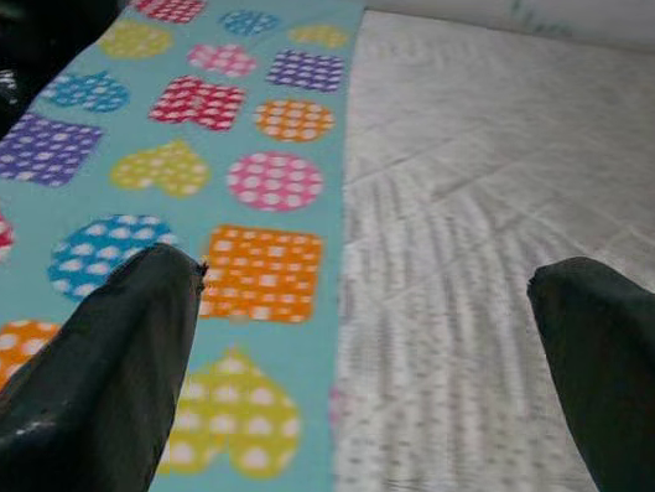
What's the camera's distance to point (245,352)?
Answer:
0.481m
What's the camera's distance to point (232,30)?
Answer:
0.987m
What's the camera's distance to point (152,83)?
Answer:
0.819m
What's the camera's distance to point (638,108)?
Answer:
0.977m
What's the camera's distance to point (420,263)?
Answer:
0.599m
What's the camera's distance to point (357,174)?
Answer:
0.715m
